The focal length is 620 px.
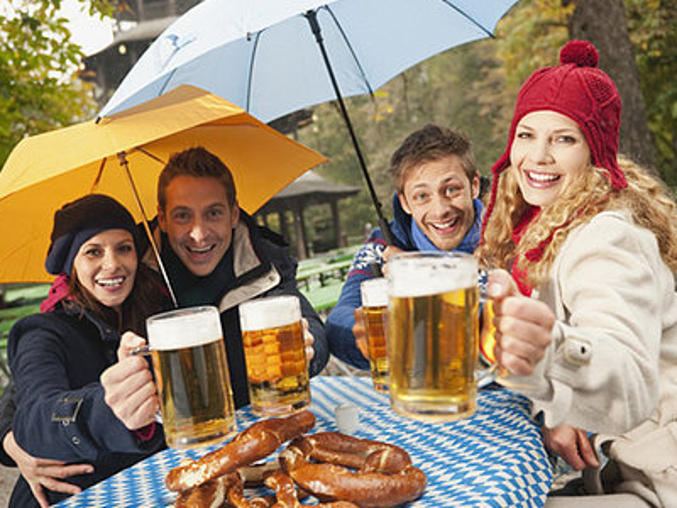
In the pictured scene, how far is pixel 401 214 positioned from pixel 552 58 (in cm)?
1724

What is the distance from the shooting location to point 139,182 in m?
2.83

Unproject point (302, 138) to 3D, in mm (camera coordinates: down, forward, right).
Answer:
(-8945, 47622, -2839)

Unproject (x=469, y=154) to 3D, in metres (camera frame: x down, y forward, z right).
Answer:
(-0.44, 2.76, 0.57)

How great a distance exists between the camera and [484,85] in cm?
3724

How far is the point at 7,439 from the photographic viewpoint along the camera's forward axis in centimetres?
215

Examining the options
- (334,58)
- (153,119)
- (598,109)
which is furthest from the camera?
(334,58)

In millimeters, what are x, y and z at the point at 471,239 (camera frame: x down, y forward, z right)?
(-64, 2735, 568)

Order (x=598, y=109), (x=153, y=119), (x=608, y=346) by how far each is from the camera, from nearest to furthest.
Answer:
(x=608, y=346)
(x=598, y=109)
(x=153, y=119)

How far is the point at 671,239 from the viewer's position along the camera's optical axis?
174 cm

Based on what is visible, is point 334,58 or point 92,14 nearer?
point 334,58

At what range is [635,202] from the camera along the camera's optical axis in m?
1.71

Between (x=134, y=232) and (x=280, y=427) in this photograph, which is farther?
(x=134, y=232)

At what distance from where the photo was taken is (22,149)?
79.4 inches

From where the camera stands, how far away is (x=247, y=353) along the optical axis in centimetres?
147

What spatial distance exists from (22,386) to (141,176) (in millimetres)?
1181

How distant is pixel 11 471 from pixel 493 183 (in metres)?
6.10

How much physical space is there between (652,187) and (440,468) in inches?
40.2

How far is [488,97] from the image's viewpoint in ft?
105

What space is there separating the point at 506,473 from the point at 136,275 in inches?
61.8

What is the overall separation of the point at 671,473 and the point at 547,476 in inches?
13.1

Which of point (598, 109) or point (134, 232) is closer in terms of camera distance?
point (598, 109)

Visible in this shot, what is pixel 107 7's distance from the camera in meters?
6.01
